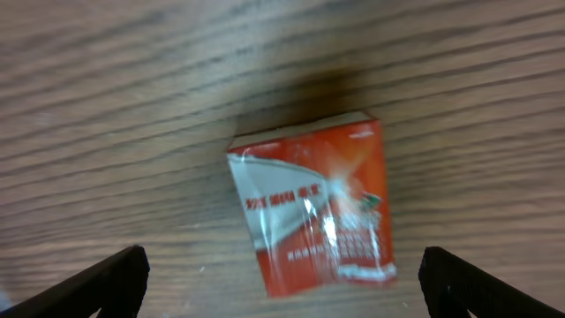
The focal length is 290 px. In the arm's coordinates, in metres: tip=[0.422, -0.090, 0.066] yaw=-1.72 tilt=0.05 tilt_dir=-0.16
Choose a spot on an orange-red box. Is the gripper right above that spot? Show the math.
Orange-red box: at (306, 167)
Going straight down, the gripper lands at: (280, 199)
Error right in the image ≈ 0.012 m
Error up in the image ≈ 0.016 m
Image right, in the arm's axes = (cos(yaw), sin(yaw)) = (cos(-1.72), sin(-1.72)) = (-0.149, -0.989)
Image up, in the arm's axes = (-sin(yaw), cos(yaw)) = (0.989, -0.149)
Move = error right × image right + error up × image up = 0.012 × (-0.149, -0.989) + 0.016 × (0.989, -0.149) = (0.014, -0.014) m
Target = tip + move = (0.422, -0.090) + (0.014, -0.014) = (0.436, -0.104) m
Length of the move = √(0.014² + (-0.014)²) = 0.01980 m
Lined up (within 0.02 m)? 0.01980 < 0.02, so yes
